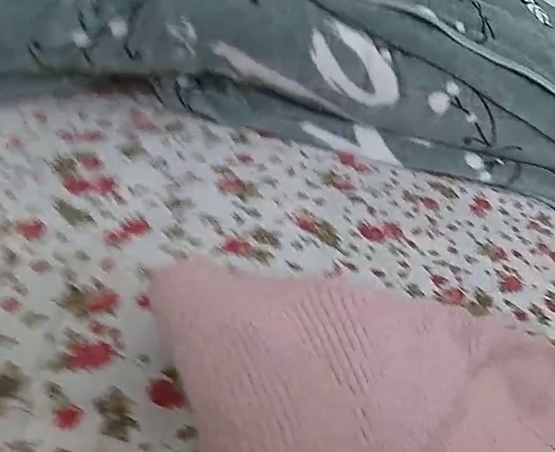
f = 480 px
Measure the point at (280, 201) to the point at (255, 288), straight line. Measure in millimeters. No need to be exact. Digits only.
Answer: 168
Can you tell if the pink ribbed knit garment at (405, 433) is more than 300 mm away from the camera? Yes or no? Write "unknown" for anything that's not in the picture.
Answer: no
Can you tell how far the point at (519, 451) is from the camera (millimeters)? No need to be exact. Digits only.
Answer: 171
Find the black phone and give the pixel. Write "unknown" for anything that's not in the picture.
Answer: unknown
